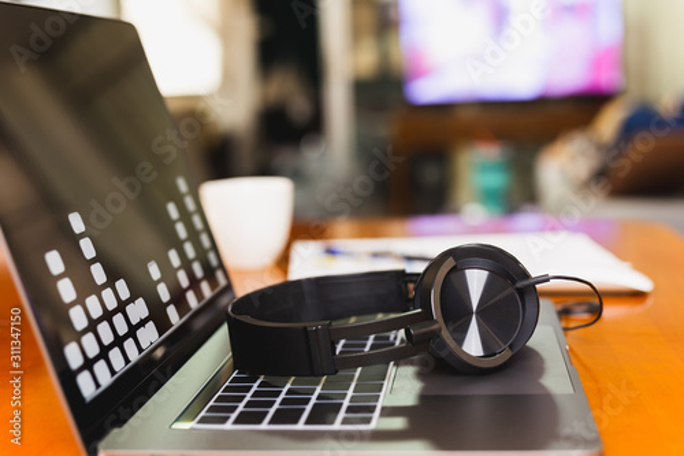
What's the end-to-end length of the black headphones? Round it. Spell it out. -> twenty-one centimetres
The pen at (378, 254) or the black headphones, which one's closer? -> the black headphones
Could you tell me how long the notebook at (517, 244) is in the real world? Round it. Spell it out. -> thirty-one centimetres
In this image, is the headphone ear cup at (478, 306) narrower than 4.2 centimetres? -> nope
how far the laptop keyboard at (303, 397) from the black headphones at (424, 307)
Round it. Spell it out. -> nine centimetres
